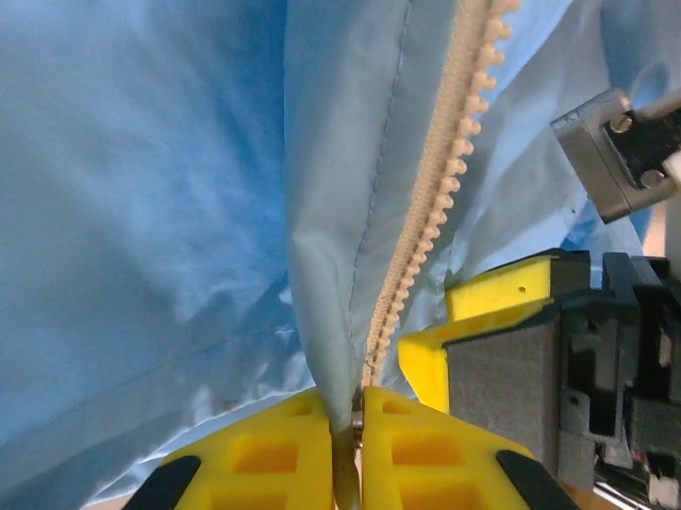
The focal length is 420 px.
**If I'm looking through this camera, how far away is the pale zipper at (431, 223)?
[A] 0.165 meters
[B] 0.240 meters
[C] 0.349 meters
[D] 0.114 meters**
D

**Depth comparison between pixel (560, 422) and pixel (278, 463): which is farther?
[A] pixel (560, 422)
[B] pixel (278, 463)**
A

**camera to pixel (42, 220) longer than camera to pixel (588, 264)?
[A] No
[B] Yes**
A

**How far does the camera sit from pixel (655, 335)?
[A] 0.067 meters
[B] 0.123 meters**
B

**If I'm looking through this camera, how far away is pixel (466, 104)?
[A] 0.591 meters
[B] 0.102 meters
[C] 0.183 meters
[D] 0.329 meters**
B

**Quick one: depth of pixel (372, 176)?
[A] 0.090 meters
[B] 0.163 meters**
A

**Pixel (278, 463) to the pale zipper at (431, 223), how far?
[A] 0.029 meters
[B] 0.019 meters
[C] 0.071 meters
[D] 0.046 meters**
C

